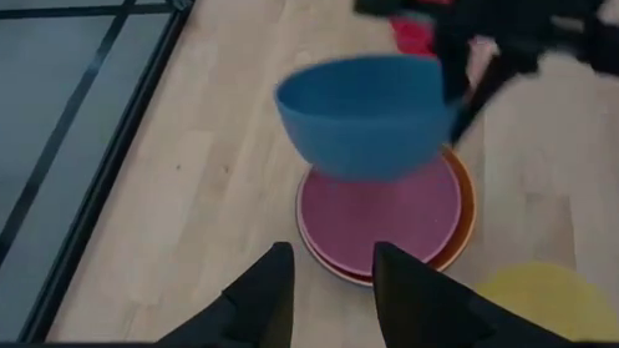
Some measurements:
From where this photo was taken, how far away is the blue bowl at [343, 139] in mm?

277

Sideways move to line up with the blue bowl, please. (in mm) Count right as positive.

18

